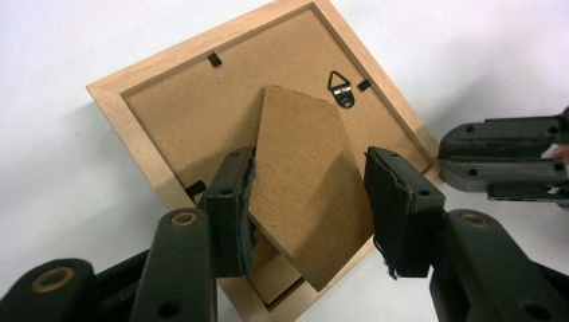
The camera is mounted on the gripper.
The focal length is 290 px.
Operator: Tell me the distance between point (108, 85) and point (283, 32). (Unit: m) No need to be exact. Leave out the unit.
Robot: 0.08
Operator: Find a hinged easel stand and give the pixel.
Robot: (309, 181)
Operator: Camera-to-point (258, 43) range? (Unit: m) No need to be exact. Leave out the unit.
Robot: 0.14
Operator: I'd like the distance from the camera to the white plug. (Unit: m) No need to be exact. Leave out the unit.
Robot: not visible
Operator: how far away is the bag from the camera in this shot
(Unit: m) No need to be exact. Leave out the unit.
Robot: no bag visible
